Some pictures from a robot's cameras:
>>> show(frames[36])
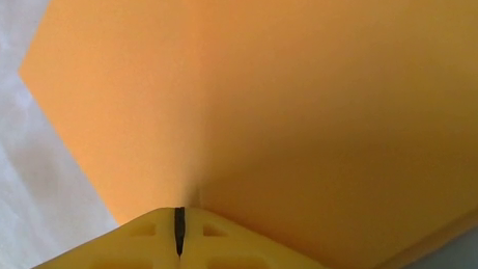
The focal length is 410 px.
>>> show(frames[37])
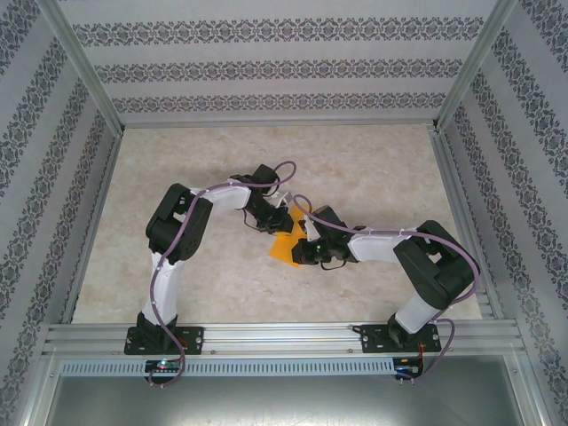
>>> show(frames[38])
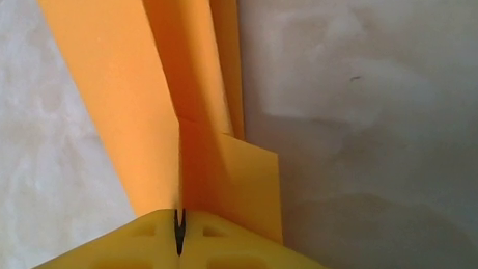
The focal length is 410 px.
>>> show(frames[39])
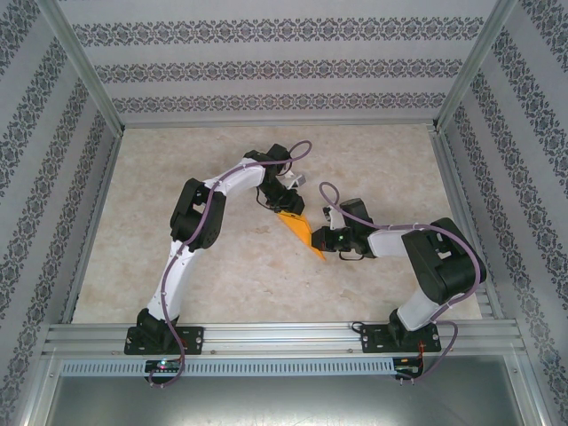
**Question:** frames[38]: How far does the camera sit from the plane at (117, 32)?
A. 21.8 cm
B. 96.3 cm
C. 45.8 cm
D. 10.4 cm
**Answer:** D. 10.4 cm

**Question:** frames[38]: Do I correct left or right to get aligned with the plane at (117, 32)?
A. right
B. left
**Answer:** B. left

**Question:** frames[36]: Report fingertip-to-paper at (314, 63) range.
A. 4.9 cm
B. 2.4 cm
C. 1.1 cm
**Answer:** A. 4.9 cm

